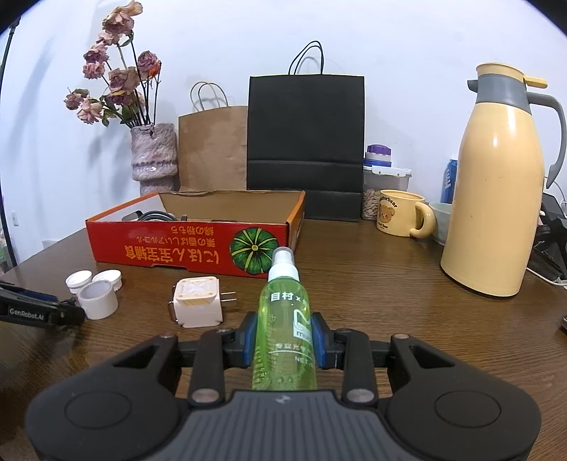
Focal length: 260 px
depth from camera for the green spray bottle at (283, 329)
Approximately 11.7 cm.
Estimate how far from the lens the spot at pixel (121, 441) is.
Approximately 3.5 cm.
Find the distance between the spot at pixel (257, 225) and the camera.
Approximately 29.4 cm.
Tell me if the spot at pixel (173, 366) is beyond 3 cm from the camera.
Yep.
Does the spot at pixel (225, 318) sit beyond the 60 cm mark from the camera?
Nope.
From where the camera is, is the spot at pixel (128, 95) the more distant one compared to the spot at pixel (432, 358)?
Yep.
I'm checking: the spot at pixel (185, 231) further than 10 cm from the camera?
Yep.
